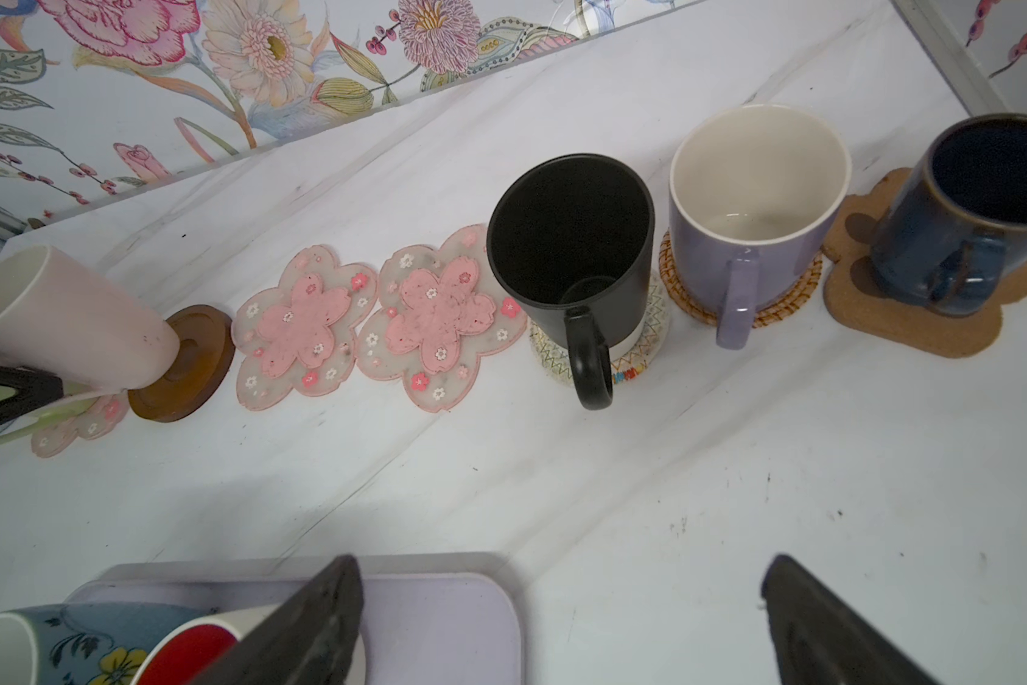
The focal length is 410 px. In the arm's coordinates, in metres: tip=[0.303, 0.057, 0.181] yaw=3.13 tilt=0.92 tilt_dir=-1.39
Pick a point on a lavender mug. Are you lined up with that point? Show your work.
Lavender mug: pixel (762, 169)
Spot straight below the gripper: (624, 558)
Gap right in the image ≈ 0.108 m
Gap up in the image ≈ 0.204 m
Image right, in the arm's axes = (cos(yaw), sin(yaw)) = (cos(3.13), sin(3.13)) = (-1.000, 0.012)
Image up, in the arm's axes = (-sin(yaw), cos(yaw)) = (-0.012, -1.000)
Move = gap right · image right + gap up · image up = 0.108 · (-1.000, 0.012) + 0.204 · (-0.012, -1.000) = (-0.110, -0.203) m
Target = tip + move = (0.303, 0.057) + (-0.110, -0.203) = (0.193, -0.146) m
Distance to move = √((-0.110)² + (-0.203)²) = 0.231 m
Lined up (within 0.02 m)? 0.231 ≥ 0.02, so no
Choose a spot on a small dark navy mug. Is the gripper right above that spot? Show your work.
Small dark navy mug: pixel (1009, 176)
Spot straight below the gripper: (624, 558)
Gap right in the image ≈ 0.214 m
Gap up in the image ≈ 0.162 m
Image right, in the arm's axes = (cos(yaw), sin(yaw)) = (cos(3.13), sin(3.13)) = (-1.000, 0.012)
Image up, in the arm's axes = (-sin(yaw), cos(yaw)) = (-0.012, -1.000)
Move = gap right · image right + gap up · image up = 0.214 · (-1.000, 0.012) + 0.162 · (-0.012, -1.000) = (-0.216, -0.159) m
Target = tip + move = (0.303, 0.057) + (-0.216, -0.159) = (0.087, -0.102) m
Distance to move = √((-0.216)² + (-0.159)²) = 0.268 m
Lined up (within 0.02 m)? 0.268 ≥ 0.02, so no
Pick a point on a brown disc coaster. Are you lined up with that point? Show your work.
Brown disc coaster: pixel (178, 394)
Spot straight below the gripper: (624, 558)
Gap right in the image ≈ -0.395 m
Gap up in the image ≈ 0.127 m
Image right, in the arm's axes = (cos(yaw), sin(yaw)) = (cos(3.13), sin(3.13)) = (-1.000, 0.012)
Image up, in the arm's axes = (-sin(yaw), cos(yaw)) = (-0.012, -1.000)
Move = gap right · image right + gap up · image up = -0.395 · (-1.000, 0.012) + 0.127 · (-0.012, -1.000) = (0.393, -0.132) m
Target = tip + move = (0.303, 0.057) + (0.393, -0.132) = (0.696, -0.075) m
Distance to move = √(0.393² + (-0.132)²) = 0.415 m
Lined up (within 0.02 m)? 0.415 ≥ 0.02, so no
